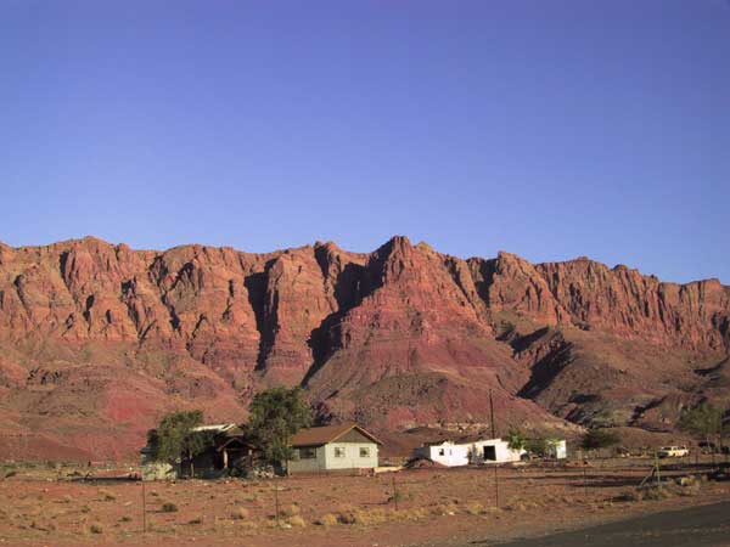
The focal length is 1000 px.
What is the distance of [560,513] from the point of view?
38.0m

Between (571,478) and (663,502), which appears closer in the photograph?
(663,502)

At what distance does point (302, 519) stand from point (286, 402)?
134ft

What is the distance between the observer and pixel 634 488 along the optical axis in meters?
49.0

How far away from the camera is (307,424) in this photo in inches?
3142

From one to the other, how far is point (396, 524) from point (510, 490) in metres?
16.8

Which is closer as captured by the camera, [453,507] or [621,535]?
[621,535]

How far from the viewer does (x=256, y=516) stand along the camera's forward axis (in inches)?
1559

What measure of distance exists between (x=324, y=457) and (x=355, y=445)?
3.30 meters

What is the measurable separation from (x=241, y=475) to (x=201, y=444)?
434 cm

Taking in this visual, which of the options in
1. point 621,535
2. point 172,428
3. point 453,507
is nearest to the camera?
point 621,535

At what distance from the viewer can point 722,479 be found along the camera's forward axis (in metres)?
52.7

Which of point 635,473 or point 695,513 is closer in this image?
point 695,513

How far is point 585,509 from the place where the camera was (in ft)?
127

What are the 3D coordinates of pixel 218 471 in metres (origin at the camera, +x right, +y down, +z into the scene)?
(-11.49, 15.49, 78.56)

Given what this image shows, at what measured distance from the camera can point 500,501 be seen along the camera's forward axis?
44.2 m

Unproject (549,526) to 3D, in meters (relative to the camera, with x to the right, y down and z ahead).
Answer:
(6.10, 8.40, 33.19)

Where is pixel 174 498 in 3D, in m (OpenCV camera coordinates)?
(-9.59, 11.37, 50.50)

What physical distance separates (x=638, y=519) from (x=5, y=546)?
20379 mm

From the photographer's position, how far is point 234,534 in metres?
33.5

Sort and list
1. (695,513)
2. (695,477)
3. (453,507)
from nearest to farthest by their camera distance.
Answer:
(695,513), (453,507), (695,477)

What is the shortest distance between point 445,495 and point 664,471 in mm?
21491

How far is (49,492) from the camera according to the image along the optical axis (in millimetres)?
55438
